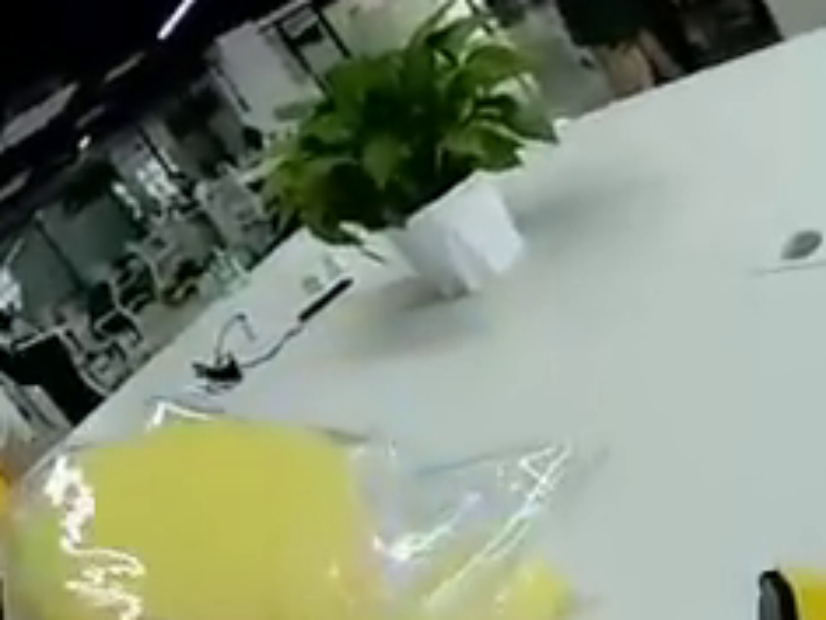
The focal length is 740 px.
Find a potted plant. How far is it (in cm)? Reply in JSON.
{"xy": [411, 134], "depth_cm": 82.5}
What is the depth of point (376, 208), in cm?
87.8
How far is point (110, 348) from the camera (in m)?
5.388
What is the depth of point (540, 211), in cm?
102.0
